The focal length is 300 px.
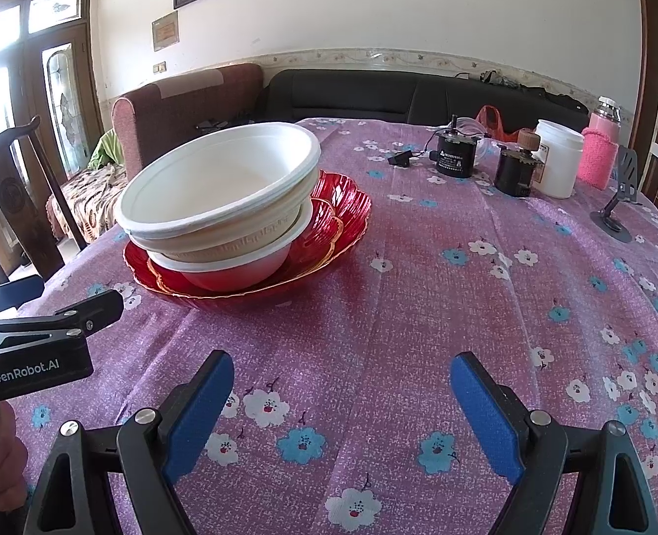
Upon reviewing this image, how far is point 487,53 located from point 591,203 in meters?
1.39

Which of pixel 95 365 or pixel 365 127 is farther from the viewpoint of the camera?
pixel 365 127

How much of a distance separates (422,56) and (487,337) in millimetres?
1695

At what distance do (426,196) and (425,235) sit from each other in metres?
0.09

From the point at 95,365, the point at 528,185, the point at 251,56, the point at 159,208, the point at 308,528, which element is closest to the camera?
the point at 308,528

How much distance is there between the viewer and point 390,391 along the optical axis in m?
0.16

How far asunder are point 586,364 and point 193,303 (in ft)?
0.89

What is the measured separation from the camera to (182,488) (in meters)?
0.11

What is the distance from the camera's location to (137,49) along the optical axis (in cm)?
171.3

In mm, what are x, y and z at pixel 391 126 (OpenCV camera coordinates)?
(137, -315, 612)

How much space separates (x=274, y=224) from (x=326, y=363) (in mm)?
88

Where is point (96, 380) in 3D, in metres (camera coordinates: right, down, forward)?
(-0.168, 0.080, 0.157)

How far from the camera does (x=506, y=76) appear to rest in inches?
46.42

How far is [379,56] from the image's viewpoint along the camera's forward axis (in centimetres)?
138.5

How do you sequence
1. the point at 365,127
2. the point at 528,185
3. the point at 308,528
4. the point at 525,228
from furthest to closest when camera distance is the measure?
the point at 365,127 → the point at 528,185 → the point at 525,228 → the point at 308,528

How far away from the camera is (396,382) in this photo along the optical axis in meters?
0.16

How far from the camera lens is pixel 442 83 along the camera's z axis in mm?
1210

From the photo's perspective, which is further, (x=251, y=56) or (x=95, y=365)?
(x=251, y=56)

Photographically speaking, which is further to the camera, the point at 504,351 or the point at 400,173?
the point at 400,173

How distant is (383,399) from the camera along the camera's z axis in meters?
0.16

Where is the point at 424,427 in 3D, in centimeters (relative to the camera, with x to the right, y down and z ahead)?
(5.0, 8.6, 13.9)

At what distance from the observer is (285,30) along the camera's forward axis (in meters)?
1.44

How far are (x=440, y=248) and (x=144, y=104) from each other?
51.31 inches
